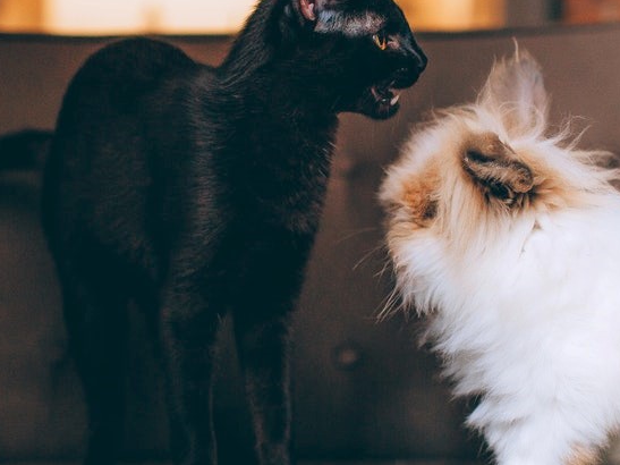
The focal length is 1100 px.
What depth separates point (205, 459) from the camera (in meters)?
1.06

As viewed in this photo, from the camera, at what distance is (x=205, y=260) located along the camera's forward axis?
3.50ft

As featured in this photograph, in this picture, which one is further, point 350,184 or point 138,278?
point 350,184

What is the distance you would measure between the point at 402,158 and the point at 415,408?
0.31m

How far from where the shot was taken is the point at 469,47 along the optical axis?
146 cm

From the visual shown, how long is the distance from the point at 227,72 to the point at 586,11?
202 centimetres

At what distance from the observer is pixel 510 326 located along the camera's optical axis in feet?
3.68

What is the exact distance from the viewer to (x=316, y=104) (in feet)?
3.45

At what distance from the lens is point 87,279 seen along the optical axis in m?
1.21

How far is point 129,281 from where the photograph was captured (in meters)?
1.18

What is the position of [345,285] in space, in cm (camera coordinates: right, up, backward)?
(4, -7, -139)

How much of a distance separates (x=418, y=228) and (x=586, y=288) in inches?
7.6

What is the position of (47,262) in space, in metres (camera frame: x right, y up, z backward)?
(-0.34, -0.04, -1.43)

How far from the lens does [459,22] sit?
12.1 feet

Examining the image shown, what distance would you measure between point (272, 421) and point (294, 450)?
0.04 m

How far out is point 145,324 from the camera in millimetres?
1336

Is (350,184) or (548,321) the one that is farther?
(350,184)

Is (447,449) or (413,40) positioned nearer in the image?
(413,40)

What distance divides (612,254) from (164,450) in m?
0.61

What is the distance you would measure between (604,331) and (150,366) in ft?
1.87

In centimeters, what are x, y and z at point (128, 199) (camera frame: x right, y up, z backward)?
(-19, 3, -114)
